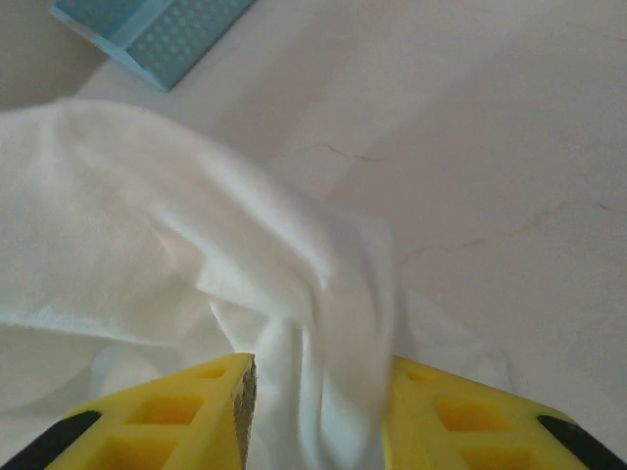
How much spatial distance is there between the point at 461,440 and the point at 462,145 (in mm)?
343

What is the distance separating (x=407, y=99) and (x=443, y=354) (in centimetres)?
25.3

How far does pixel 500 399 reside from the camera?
0.227 ft

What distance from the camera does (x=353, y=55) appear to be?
0.441 metres

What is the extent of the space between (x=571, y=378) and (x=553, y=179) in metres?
0.159

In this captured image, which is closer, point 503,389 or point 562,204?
point 503,389

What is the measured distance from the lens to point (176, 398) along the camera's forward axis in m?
0.072

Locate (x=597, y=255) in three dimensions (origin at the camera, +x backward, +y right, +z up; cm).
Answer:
(-29.2, 21.9, -1.5)

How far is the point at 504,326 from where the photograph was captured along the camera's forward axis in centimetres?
29.2

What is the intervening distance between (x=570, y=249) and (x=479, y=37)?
241 mm

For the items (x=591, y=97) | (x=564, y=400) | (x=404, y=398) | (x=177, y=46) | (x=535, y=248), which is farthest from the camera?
(x=177, y=46)

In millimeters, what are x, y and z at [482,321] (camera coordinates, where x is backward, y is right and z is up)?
(-295, 132, -67)

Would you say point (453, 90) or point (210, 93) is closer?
point (453, 90)

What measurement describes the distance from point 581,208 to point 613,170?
4.2 cm

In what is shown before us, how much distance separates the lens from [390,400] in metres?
0.081

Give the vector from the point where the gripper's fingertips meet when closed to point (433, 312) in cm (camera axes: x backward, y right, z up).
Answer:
(-20.9, 9.5, -2.8)

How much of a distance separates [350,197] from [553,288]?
7.26 inches

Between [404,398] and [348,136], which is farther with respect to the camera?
[348,136]

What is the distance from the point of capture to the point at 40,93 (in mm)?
602

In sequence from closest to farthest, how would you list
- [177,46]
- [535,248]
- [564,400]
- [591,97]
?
[564,400]
[535,248]
[591,97]
[177,46]

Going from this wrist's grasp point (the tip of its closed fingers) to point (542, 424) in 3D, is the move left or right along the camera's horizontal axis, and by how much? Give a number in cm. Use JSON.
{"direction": "right", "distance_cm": 3.6}

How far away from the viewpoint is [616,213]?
0.980 ft

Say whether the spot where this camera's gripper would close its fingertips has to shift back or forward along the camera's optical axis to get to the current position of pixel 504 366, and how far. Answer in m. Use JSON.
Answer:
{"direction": "forward", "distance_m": 0.185}

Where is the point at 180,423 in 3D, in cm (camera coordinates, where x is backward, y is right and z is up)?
(-7.3, -2.5, -3.6)

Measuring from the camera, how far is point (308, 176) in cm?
39.6

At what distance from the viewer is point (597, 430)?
254 mm

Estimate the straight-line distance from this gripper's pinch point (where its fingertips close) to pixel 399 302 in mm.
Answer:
225
